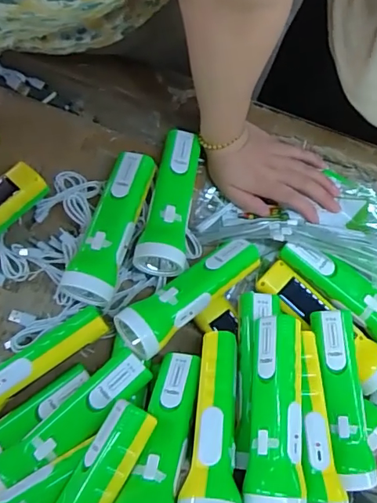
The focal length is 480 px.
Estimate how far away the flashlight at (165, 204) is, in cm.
52.8
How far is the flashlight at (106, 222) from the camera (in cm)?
51.8
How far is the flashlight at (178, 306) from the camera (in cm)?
50.0
